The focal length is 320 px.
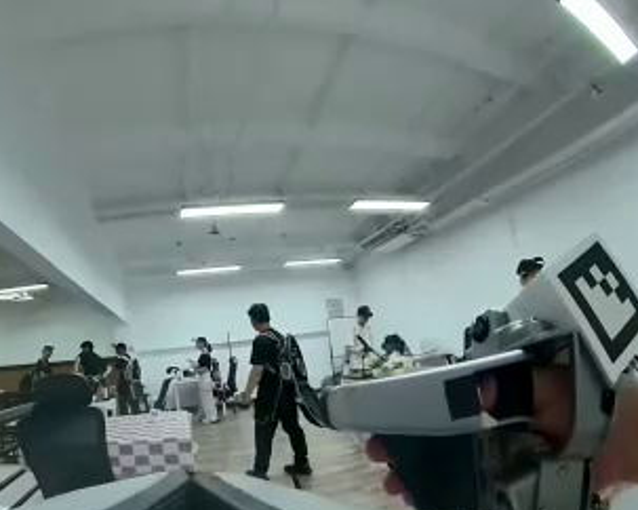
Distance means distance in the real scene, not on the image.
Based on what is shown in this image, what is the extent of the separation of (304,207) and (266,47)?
2826 millimetres

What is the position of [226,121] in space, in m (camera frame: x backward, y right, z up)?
(-3.450, -0.940, 1.530)

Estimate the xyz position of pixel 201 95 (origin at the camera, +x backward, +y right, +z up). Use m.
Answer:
(-2.975, -1.055, 1.640)

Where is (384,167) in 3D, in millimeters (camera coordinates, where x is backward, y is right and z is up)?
(-5309, 1042, 1355)

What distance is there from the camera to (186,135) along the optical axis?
3.42 meters

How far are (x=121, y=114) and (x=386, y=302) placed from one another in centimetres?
581.1

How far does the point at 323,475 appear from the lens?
2750mm

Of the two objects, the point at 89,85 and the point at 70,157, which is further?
the point at 70,157

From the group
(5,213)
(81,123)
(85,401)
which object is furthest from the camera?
(81,123)

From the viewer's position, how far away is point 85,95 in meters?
2.36

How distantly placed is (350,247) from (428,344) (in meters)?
2.44

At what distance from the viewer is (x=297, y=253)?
6497 millimetres

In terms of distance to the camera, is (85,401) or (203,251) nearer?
(85,401)

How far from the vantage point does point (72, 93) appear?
2.26 meters

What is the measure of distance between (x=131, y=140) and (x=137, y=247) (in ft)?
8.26

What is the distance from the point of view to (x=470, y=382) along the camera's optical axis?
0.485 ft

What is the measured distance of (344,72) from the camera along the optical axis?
3286 millimetres

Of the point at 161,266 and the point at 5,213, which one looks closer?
the point at 5,213

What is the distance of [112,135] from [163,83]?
2.949 feet

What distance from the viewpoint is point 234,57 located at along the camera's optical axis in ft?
8.89

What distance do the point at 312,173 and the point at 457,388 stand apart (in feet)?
16.54

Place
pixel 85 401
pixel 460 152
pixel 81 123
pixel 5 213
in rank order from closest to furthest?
pixel 85 401, pixel 5 213, pixel 81 123, pixel 460 152

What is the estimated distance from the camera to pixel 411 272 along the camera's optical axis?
6532 millimetres
